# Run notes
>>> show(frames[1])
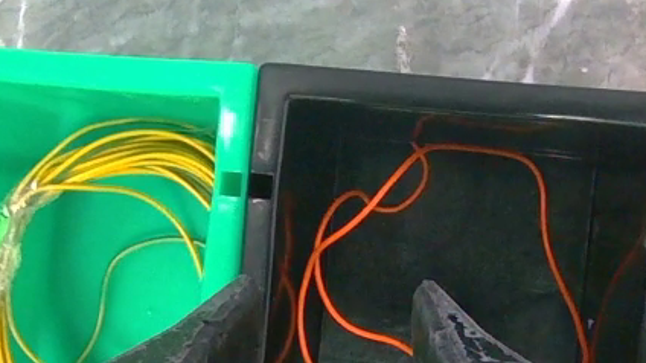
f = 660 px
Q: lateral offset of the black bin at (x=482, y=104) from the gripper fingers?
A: Just about 3.8 cm to the right.
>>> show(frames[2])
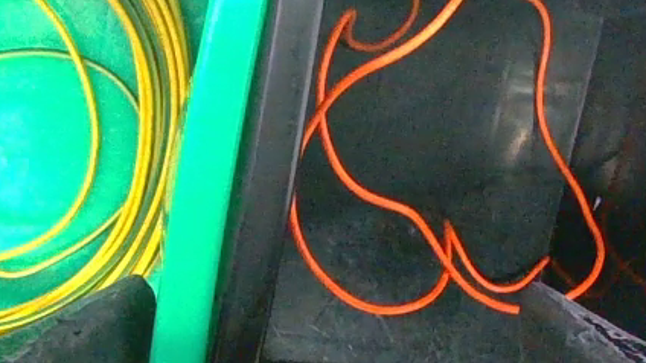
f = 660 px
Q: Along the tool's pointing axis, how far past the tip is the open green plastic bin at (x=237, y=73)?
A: That'd be 0.8 cm.
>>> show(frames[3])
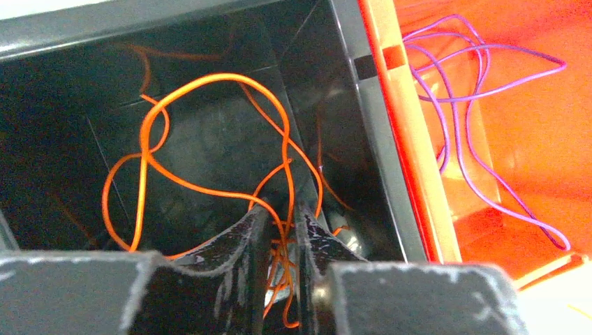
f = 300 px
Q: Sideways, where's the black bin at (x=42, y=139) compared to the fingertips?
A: Something like 8.0 cm to the left.
